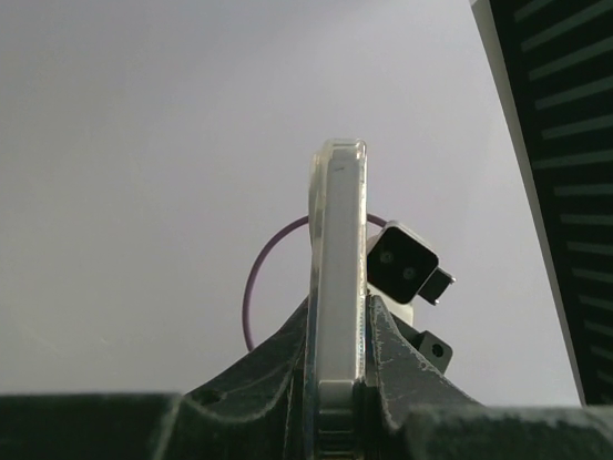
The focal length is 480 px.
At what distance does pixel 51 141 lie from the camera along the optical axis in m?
0.743

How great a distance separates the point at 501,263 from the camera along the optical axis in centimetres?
85.4

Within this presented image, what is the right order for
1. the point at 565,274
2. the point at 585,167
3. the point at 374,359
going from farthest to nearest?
the point at 565,274 → the point at 585,167 → the point at 374,359

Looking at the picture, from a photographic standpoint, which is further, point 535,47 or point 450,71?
point 535,47

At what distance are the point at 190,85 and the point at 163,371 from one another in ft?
1.455

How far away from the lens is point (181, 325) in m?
0.766

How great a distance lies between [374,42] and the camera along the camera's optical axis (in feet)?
2.699

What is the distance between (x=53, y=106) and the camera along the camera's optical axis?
744 millimetres

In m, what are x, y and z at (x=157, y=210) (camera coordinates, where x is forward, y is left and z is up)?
(0.763, 0.223, 0.031)

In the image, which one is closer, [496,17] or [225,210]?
[225,210]

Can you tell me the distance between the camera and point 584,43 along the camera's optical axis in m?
2.017

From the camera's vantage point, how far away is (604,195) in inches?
86.94

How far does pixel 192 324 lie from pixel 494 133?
628 millimetres

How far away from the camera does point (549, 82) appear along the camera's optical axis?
7.450ft

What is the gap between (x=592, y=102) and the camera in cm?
208.8

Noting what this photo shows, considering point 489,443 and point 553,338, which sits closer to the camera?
point 489,443

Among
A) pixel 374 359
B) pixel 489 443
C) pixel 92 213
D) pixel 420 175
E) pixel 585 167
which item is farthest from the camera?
pixel 585 167

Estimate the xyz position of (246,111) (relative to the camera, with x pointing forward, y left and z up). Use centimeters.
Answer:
(78.6, 9.4, 19.2)

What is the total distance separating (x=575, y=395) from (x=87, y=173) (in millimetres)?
954

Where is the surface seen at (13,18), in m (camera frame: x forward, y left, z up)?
(0.739, 0.417, 0.305)

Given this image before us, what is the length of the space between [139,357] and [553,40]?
2313 mm

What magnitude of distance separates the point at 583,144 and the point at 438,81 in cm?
180.3

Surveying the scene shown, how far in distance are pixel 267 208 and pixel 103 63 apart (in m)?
0.325
